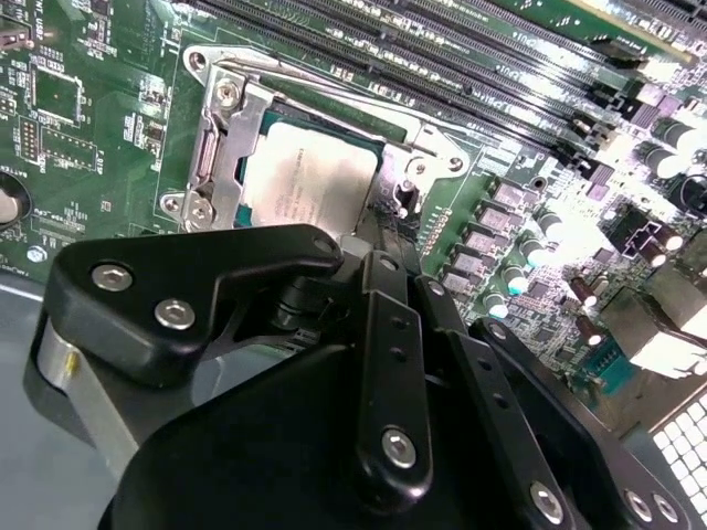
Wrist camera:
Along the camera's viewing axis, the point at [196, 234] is 93mm out.
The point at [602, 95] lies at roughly 136mm from the camera.
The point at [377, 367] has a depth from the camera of 76mm.
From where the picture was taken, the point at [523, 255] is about 177mm away.
